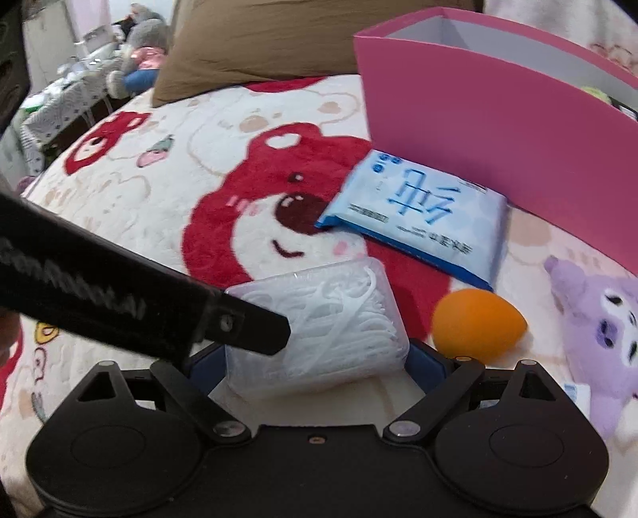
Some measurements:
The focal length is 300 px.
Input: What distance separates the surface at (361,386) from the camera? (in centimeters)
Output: I'd estimate 14.3 cm.
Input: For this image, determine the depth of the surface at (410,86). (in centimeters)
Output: Close to 16.6 cm.
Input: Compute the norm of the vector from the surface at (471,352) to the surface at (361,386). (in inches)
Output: Around 2.3 in, point to point.
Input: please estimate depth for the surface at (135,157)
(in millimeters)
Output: Roughly 367 mm.
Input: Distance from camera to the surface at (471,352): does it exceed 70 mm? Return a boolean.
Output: true
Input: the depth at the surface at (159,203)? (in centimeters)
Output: 27.1 cm or so.
